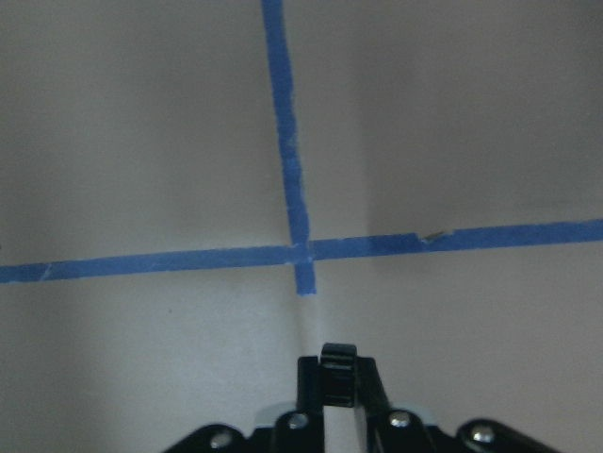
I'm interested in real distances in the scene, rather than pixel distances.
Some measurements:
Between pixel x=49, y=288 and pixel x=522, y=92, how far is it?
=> 25.2 centimetres
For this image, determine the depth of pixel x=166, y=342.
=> 23.4 centimetres
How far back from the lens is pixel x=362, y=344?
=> 21.9 centimetres
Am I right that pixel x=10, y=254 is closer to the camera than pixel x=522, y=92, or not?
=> nope
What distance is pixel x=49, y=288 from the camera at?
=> 23.6 centimetres
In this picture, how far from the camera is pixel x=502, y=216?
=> 19.7 centimetres
